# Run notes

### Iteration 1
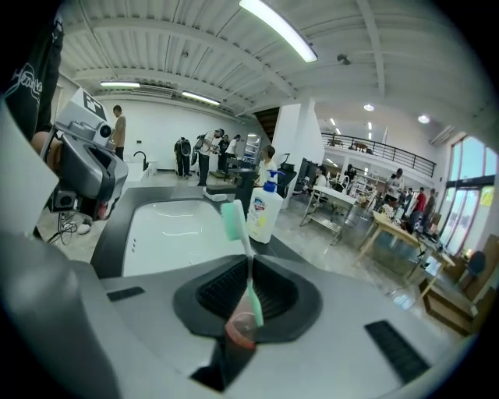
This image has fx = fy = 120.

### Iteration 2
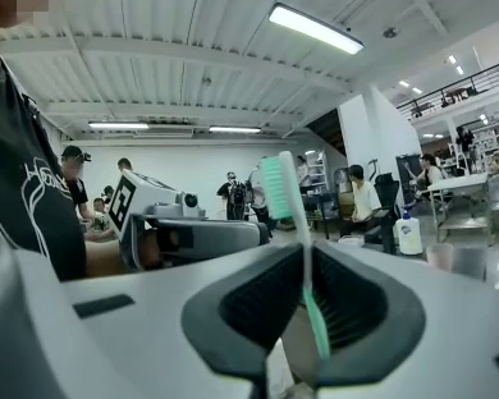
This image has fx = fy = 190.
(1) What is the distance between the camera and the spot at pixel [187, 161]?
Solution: 4.53 m
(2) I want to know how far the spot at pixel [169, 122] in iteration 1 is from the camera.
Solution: 3.13 m
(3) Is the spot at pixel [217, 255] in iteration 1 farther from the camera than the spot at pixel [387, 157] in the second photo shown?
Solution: no
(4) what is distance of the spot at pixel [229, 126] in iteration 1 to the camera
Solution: 4.27 m
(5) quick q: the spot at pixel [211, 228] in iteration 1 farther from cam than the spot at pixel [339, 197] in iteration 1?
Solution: no
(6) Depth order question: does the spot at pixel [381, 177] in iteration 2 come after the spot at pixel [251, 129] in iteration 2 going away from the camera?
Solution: no
